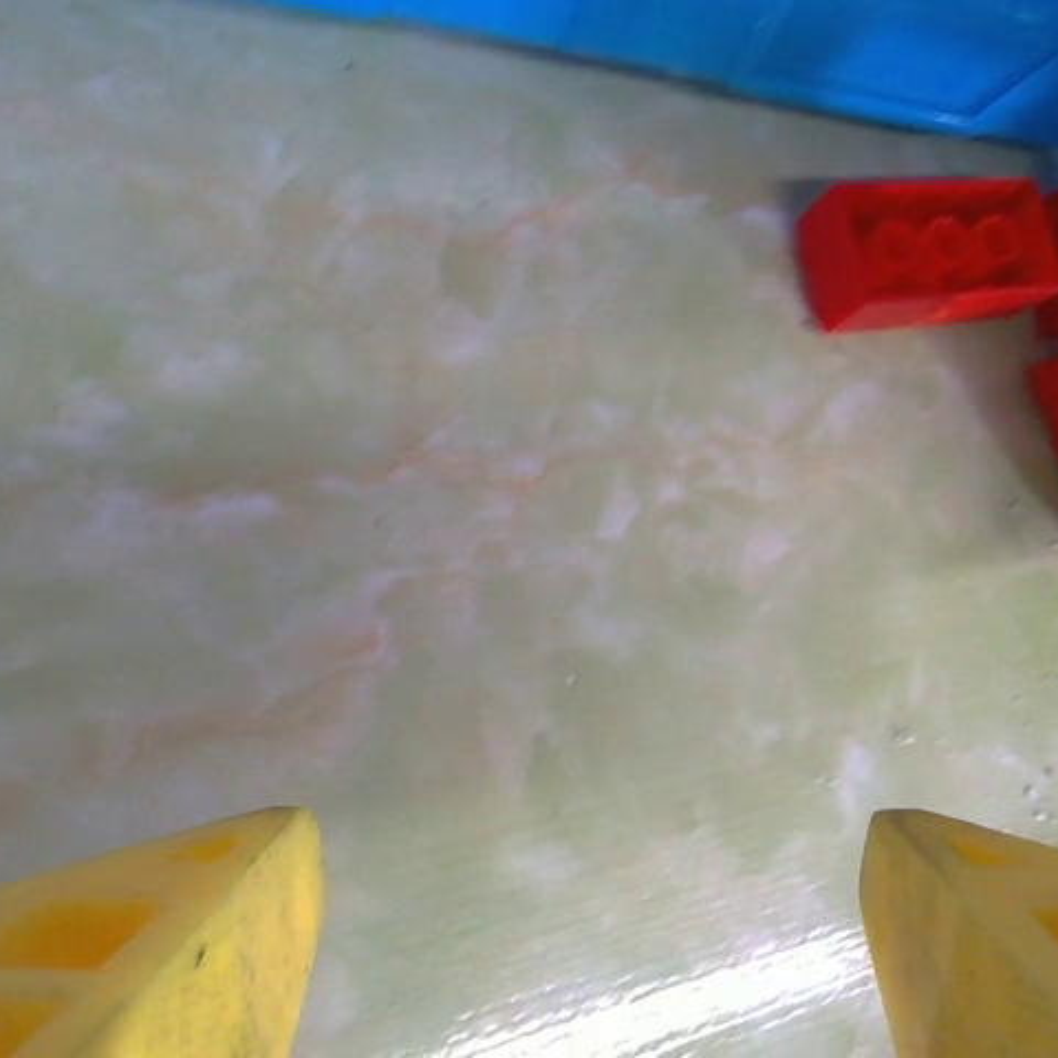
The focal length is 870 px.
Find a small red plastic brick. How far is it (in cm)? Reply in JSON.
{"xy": [893, 252], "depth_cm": 21.3}
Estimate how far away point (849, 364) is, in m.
0.23
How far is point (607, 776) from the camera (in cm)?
19.0
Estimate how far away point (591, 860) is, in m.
0.19
